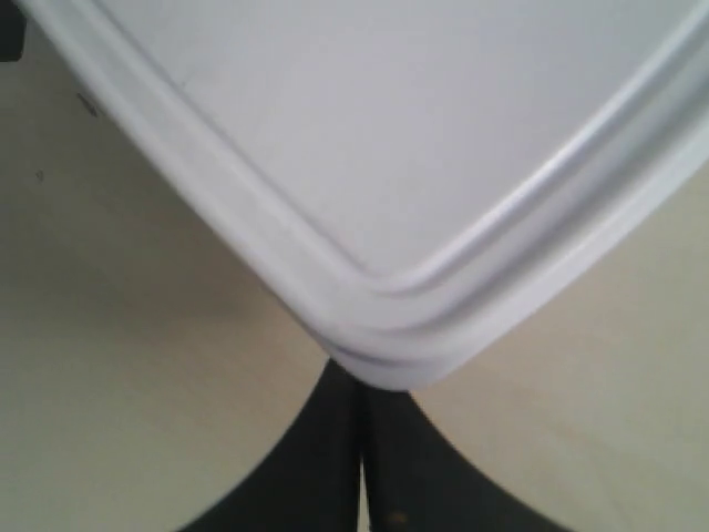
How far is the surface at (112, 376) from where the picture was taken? 202 mm
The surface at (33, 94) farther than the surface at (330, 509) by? 169 mm
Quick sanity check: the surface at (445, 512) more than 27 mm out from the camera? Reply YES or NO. YES
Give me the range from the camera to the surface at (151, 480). 191 mm
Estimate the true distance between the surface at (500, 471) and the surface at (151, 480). 118 mm
